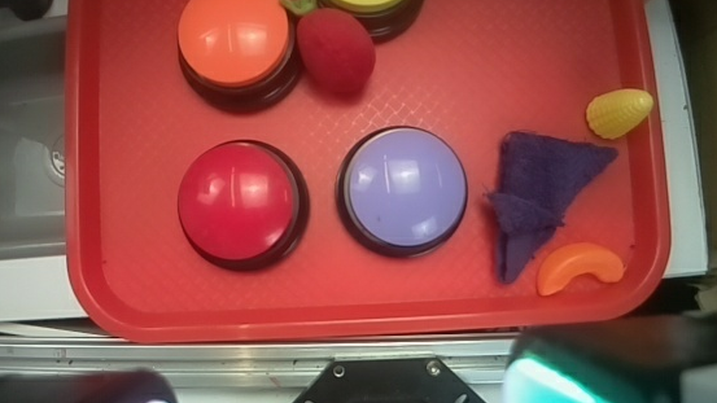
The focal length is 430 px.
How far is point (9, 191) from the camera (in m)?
0.29
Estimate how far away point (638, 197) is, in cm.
29.4
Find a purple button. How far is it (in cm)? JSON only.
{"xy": [405, 185], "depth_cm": 26.6}
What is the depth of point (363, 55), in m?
0.26
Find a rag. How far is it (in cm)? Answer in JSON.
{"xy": [537, 192], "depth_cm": 28.0}
